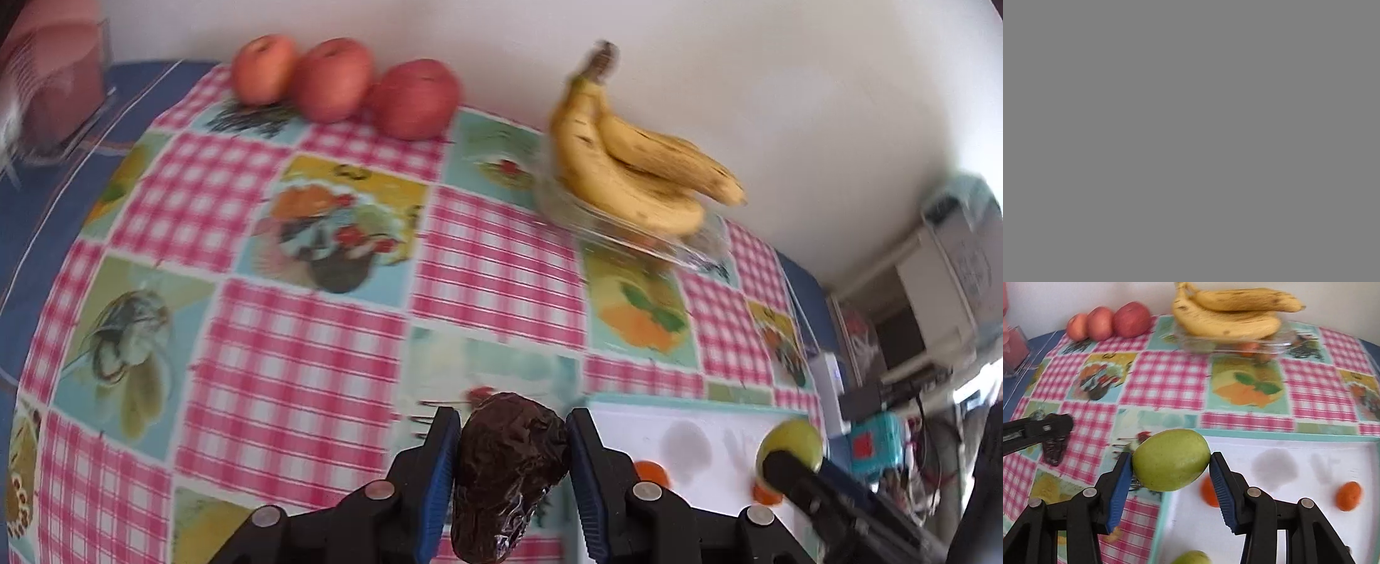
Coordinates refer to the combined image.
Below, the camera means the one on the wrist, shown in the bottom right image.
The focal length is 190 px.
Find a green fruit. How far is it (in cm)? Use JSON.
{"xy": [1172, 463], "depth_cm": 10.4}
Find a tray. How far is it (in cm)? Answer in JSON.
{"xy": [1272, 435], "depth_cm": 18.2}
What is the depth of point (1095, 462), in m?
0.235
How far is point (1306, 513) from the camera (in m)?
0.054
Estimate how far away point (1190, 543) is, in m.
0.160
